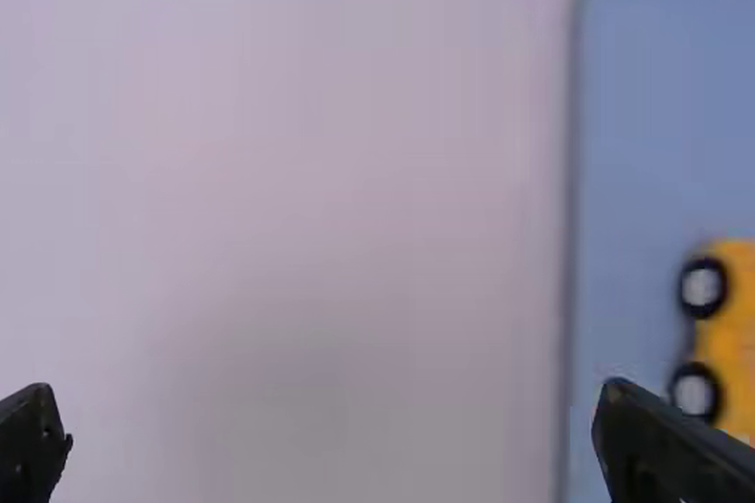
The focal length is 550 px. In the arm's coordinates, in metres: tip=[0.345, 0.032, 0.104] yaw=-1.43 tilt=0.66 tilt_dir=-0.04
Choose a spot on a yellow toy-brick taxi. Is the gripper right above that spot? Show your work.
Yellow toy-brick taxi: pixel (723, 383)
Spot straight below the gripper: (283, 357)
Gap right in the image ≈ 0.185 m
Gap up in the image ≈ -0.013 m
Image right, in the arm's axes = (cos(yaw), sin(yaw)) = (cos(-1.43), sin(-1.43)) = (0.140, -0.990)
Image up, in the arm's axes = (-sin(yaw), cos(yaw)) = (0.990, 0.140)
Move = gap right × image right + gap up × image up = 0.185 × (0.140, -0.990) + (-0.013) × (0.990, 0.140) = (0.013, -0.185) m
New position = tip + move = (0.345, 0.032) + (0.013, -0.185) = (0.358, -0.153) m
Distance to move = √(0.013² + (-0.185)²) = 0.185 m
Lined up (within 0.02 m)? 0.185 ≥ 0.02, so no
